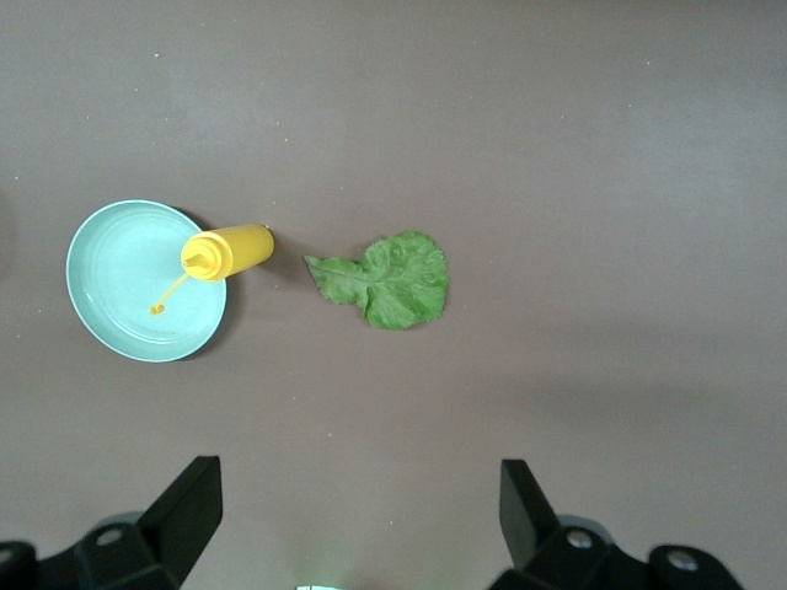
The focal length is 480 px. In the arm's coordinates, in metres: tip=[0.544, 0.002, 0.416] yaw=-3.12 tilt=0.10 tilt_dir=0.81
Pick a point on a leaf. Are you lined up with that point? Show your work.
Leaf: at (397, 283)
Spot straight below the gripper: (407, 284)
Gap right in the image ≈ -0.012 m
Gap up in the image ≈ 0.001 m
Image right, in the arm's axes = (cos(yaw), sin(yaw)) = (cos(-3.12), sin(-3.12)) = (-1.000, -0.022)
Image up, in the arm's axes = (-sin(yaw), cos(yaw)) = (0.022, -1.000)
Move = gap right × image right + gap up × image up = -0.012 × (-1.000, -0.022) + 0.001 × (0.022, -1.000) = (0.012, -0.001) m
Target = tip + move = (0.544, 0.002) + (0.012, -0.001) = (0.556, 0.001) m
Distance to move = √(0.012² + (-0.001)²) = 0.012 m
Lined up (within 0.02 m)? 0.012 < 0.02, so yes
